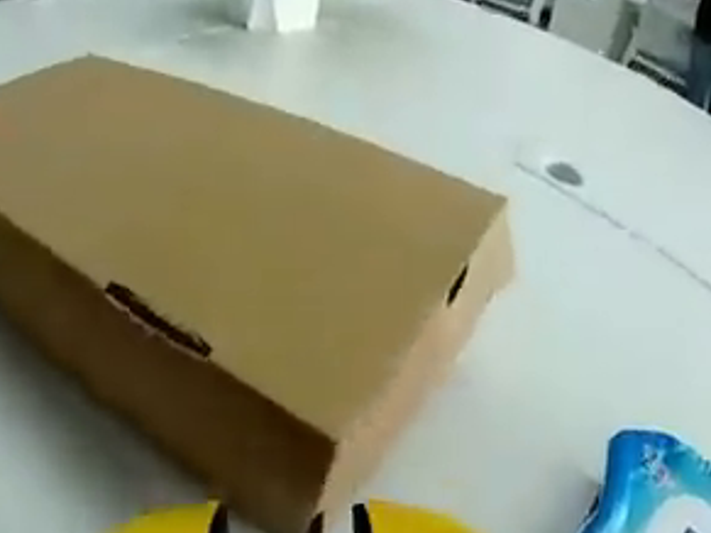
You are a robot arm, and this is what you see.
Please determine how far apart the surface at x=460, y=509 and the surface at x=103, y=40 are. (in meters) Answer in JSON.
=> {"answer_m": 0.706}
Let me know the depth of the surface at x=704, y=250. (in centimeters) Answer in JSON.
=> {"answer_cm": 40.5}
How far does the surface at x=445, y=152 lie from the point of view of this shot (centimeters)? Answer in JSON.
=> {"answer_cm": 44.9}
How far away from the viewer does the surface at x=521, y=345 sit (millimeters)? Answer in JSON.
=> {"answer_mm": 288}
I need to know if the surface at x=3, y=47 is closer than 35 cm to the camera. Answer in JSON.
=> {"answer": false}
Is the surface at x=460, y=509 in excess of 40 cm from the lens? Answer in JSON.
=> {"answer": false}
